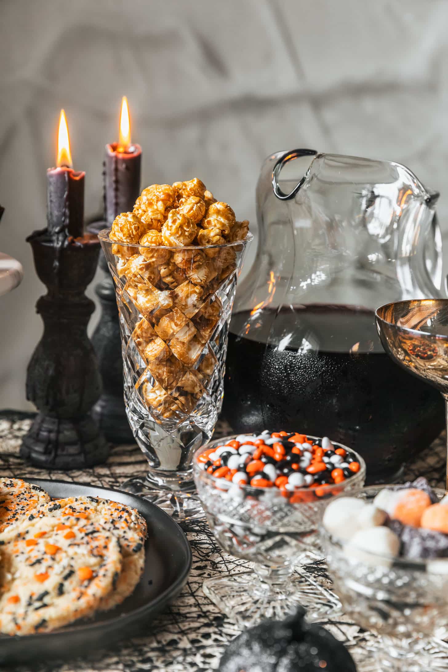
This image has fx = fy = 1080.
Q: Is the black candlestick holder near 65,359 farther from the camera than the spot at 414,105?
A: Nope
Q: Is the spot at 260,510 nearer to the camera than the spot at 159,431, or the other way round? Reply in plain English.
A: Of the spot at 260,510 and the spot at 159,431, the one nearer the lens is the spot at 260,510.
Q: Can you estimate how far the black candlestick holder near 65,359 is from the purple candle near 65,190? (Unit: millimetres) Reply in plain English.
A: The real-world distance between the purple candle near 65,190 and the black candlestick holder near 65,359 is approximately 130 millimeters.
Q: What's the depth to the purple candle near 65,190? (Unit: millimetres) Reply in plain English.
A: The purple candle near 65,190 appears at a camera distance of 792 millimeters.
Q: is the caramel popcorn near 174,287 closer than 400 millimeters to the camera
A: Nope
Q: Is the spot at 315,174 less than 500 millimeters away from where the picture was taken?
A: Nope
